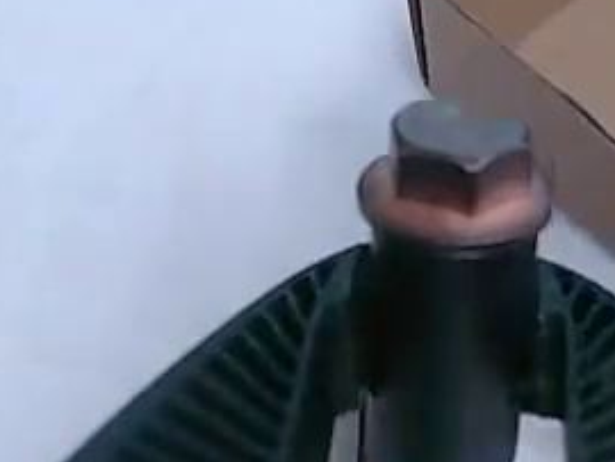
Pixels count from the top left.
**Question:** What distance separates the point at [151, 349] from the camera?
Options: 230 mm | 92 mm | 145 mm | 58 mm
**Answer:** 230 mm

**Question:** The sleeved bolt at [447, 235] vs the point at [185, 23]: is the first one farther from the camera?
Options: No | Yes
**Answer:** No

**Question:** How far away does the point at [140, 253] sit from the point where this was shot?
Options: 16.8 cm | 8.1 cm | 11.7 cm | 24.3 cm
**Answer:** 24.3 cm

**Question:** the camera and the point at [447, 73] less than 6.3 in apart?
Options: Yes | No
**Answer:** No

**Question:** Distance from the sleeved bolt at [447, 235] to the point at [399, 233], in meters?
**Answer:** 0.006 m.

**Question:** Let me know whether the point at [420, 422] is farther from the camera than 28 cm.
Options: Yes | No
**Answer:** No

